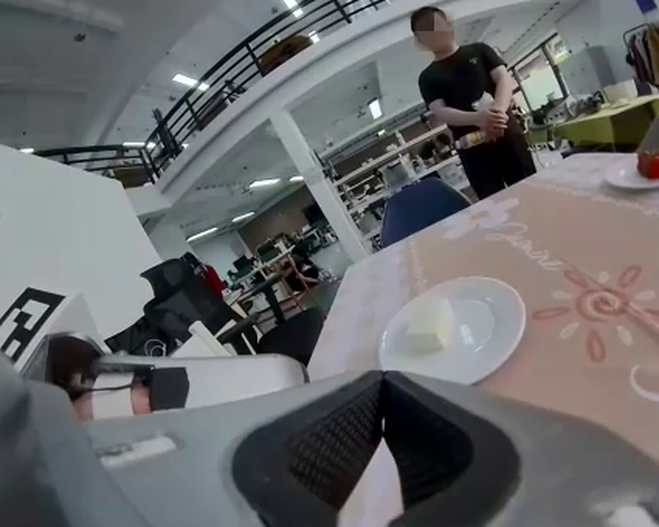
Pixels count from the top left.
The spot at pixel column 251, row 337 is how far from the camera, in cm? 137.3 centimetres
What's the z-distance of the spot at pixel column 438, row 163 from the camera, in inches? 101.3 inches
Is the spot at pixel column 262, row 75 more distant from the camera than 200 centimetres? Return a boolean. true
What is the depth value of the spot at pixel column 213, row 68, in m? 2.732 metres
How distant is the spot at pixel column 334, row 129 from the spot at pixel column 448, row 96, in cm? 372.3 centimetres
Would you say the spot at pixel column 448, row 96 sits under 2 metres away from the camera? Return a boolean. true
